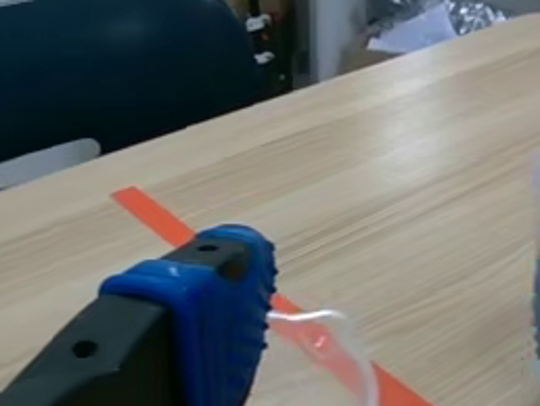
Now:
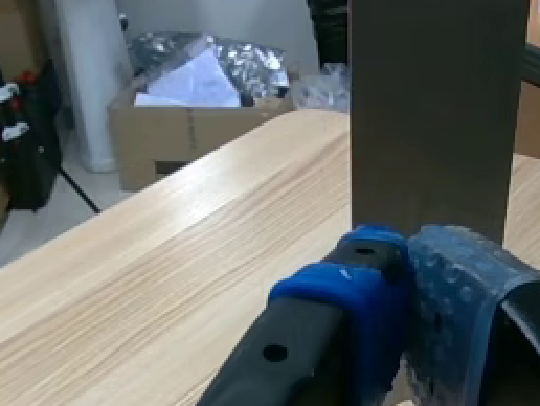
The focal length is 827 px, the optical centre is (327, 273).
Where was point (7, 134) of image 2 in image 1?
[254, 62]
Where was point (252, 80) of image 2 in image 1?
hidden
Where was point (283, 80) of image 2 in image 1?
hidden
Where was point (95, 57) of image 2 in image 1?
[335, 4]
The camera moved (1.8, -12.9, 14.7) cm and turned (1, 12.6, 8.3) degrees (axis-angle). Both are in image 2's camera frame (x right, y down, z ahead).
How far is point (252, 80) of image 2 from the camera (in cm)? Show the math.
Match in image 1: hidden, so can't triangulate
Depth by eye ≈ 225.8 cm
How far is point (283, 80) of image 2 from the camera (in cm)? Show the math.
Match in image 1: hidden, so can't triangulate
Depth by eye ≈ 228.5 cm
